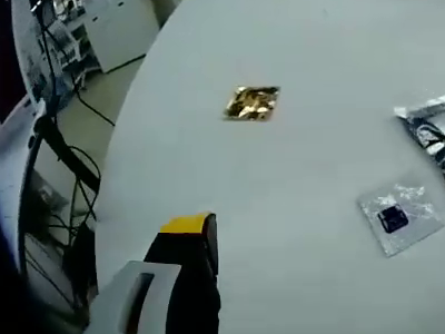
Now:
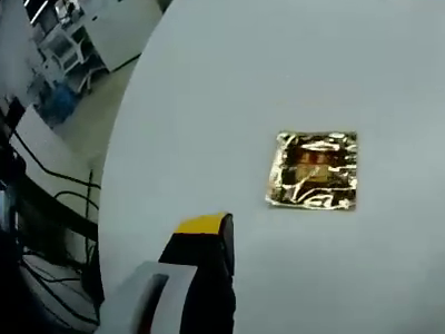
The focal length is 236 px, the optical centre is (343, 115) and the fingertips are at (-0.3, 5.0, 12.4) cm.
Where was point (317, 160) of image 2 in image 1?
[256, 97]
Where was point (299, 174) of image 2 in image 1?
[244, 104]
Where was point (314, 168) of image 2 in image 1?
[253, 101]
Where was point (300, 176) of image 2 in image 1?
[245, 105]
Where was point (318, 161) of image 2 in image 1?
[256, 98]
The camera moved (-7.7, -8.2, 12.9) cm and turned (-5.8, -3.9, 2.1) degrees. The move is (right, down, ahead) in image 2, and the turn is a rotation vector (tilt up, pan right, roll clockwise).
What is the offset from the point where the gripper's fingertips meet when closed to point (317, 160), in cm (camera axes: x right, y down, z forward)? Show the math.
Match in image 1: (256, 97)
Lens distortion: small
With the camera's turn undone = (256, 97) rotated by (5.8, 3.9, -2.1) degrees = (272, 76)
Disparity in y = 76 - 160 = -84 px
Pixels from centre = 76 - 115 = -39 px
Depth = (focal length × move down - pixels from centre × move ahead) / disparity = (236 × (-8.2) - (-39) × 12.9) / (-84) = (-1935.2 - (-503.1)) / (-84) = -1432.1 / (-84) = 17.0 cm
Right of the camera = (x - centre x) × depth / focal length = (317 - 343) × 17.0 / 236 = -1.9 cm
Down from the camera = (y - centre y) × depth / focal length = (160 - 115) × 17.0 / 236 = 3.2 cm
From the fingertips = (right, down, depth) - fingertips = (-1.9, 3.2, 17.0) - (-0.3, 5.0, 12.4) = (-1.6, -1.8, 4.6) cm
Between the fingers? no
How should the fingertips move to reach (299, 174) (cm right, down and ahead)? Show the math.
Match in image 1: (244, 104)
Lens distortion: small
With the camera's turn undone = (244, 104) rotated by (5.8, 3.9, -2.1) degrees = (261, 84)
Disparity in y = 84 - 174 = -90 px
Pixels from centre = 84 - 115 = -31 px
Depth = (focal length × move down - pixels from centre × move ahead) / disparity = (236 × (-8.2) - (-31) × 12.9) / (-90) = (-1935.2 - (-399.9)) / (-90) = -1535.3 / (-90) = 17.1 cm
Right of the camera ≈ -3.3 cm
Down from the camera ≈ 4.4 cm
From the fingertips = (right, down, depth) - fingertips = (-3.3, 4.4, 17.1) - (-0.3, 5.0, 12.4) = (-3.0, -0.6, 4.7) cm
Between the fingers? no
